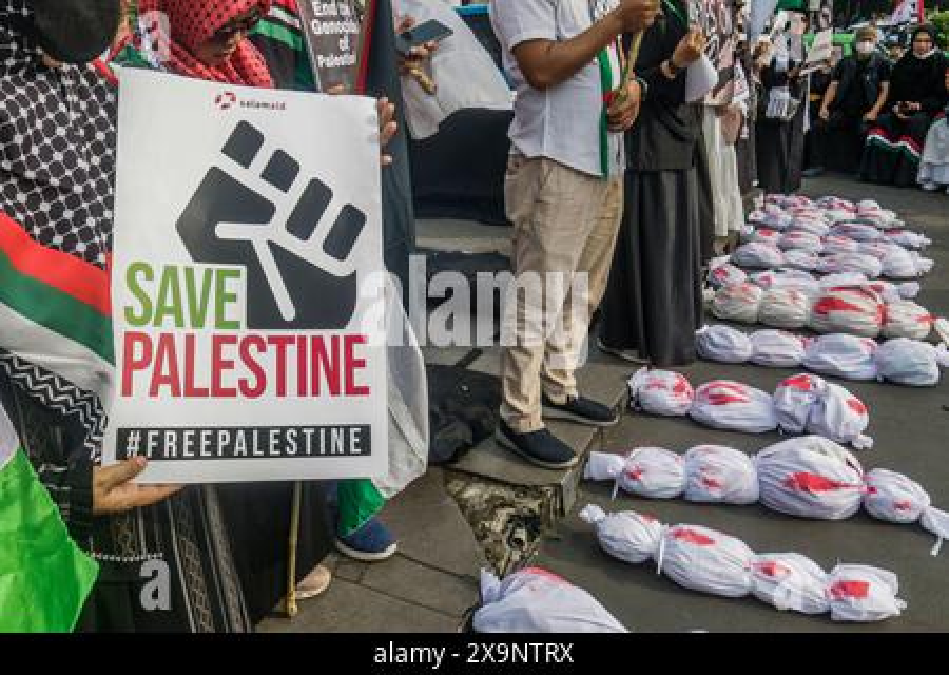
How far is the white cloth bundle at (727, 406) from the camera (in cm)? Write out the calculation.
Edge pixels: (688, 410), (777, 423)
Physical size ≈ 39.9 cm
Size in the image = √((777 − 688)² + (423 − 410)²) = 90 px
Focal length ≈ 910 px
Depth = focal length × physical size / size in the image = 910 × 39.9 / 90 = 403.4 cm
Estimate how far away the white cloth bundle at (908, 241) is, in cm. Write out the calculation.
Edge pixels: (886, 232), (930, 245)
Physical size ≈ 38.9 cm
Size in the image = √((930 − 886)² + (245 − 232)²) = 46 px
Depth = focal length × physical size / size in the image = 910 × 38.9 / 46 = 769.5 cm
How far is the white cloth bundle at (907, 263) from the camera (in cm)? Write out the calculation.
Edge pixels: (883, 256), (930, 270)
Physical size ≈ 36.6 cm
Size in the image = √((930 − 883)² + (270 − 256)²) = 49 px
Depth = focal length × physical size / size in the image = 910 × 36.6 / 49 = 679.7 cm
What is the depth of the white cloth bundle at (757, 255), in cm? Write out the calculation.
Edge pixels: (730, 255), (783, 255)
Physical size ≈ 39.5 cm
Size in the image = 783 − 730 = 53 px
Depth = focal length × physical size / size in the image = 910 × 39.5 / 53 = 678.2 cm
